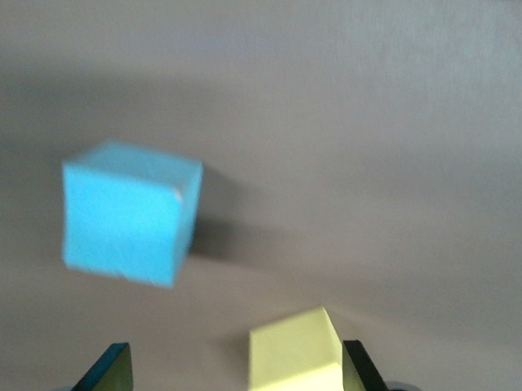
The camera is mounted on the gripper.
### If the gripper moves 0.09 metres in the direction it points, is it still short of the yellow foam cube at [298, 374], or not? Answer in JSON.
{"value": false}

### In the photo, does the yellow foam cube at [298, 374] appear to the left of the hand? Answer in JSON.
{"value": false}

